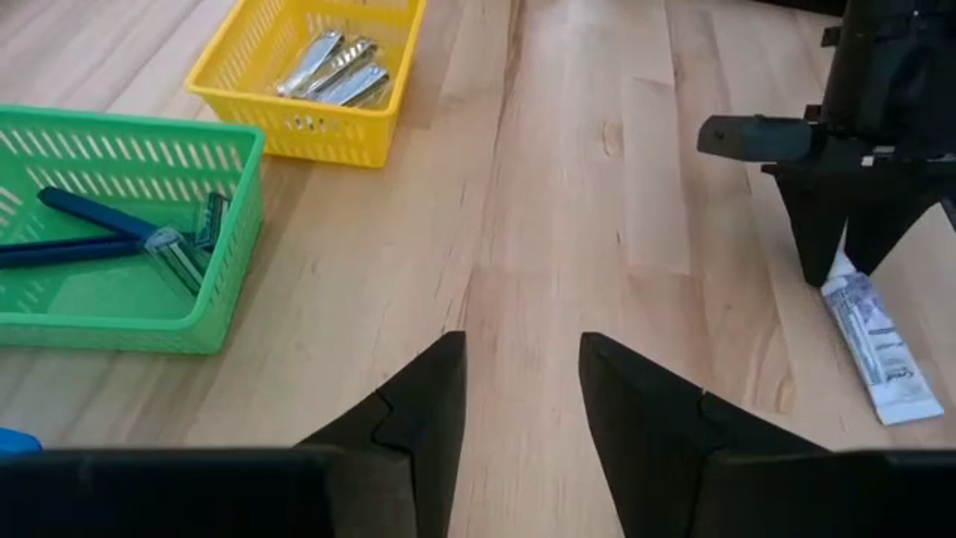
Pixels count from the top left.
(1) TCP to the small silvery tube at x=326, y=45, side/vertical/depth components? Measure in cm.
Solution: 12.6 cm to the left, 9.2 cm up, 29.3 cm forward
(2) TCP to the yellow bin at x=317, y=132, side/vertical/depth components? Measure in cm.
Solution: 10.6 cm to the left, 3.7 cm up, 19.1 cm forward
